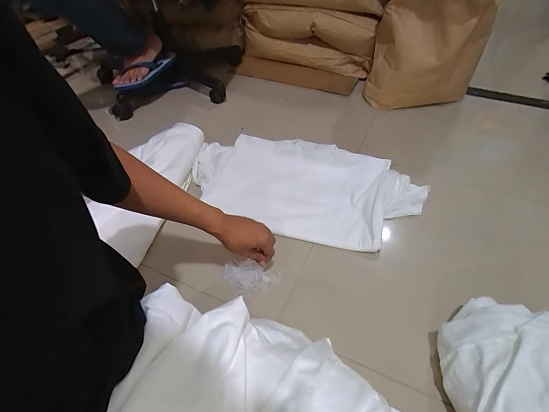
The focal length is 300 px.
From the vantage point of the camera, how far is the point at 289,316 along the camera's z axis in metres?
0.615

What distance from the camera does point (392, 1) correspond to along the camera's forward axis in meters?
1.046

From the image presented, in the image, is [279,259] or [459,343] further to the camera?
[279,259]

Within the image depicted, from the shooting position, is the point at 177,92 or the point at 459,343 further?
the point at 177,92

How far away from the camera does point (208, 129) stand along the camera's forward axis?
123.0cm

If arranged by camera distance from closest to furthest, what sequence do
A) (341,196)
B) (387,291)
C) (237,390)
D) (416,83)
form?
1. (237,390)
2. (387,291)
3. (341,196)
4. (416,83)

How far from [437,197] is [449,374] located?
46.2cm

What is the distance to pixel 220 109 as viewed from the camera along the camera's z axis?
1.226m

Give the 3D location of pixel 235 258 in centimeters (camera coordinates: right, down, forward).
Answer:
(-8.9, 12.4, 69.8)

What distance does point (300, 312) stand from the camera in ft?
2.032

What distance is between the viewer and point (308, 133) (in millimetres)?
1222

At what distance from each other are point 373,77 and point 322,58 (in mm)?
281

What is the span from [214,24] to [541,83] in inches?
57.39

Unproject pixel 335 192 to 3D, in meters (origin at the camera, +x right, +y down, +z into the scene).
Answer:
(0.168, -0.035, 0.796)

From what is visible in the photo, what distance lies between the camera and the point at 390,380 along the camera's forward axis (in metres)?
0.517

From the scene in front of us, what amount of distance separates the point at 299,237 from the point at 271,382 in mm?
415

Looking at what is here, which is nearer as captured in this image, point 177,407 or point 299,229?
point 177,407

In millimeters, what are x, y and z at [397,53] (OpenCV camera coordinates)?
(428, -527, 1017)

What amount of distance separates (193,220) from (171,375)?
0.264 m

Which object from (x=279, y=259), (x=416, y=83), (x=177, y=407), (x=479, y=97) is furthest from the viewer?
(x=479, y=97)

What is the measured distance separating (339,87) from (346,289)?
3.276 feet

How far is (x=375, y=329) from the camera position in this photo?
58.5cm

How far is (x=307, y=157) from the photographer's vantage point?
0.896 metres
